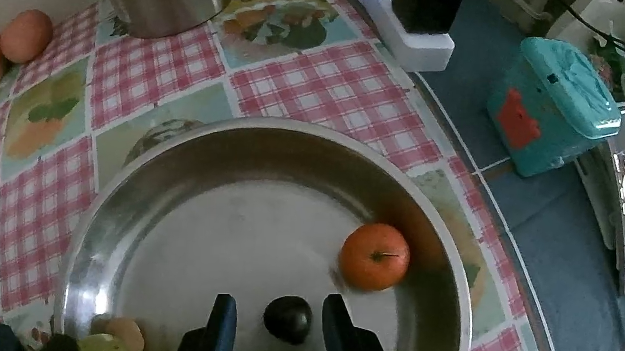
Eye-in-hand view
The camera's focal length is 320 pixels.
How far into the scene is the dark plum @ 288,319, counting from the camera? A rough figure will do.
about 16cm
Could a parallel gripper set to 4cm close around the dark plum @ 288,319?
yes
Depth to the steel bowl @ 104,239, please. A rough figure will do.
about 18cm
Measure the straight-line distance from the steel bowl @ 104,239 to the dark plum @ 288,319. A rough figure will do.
about 12cm
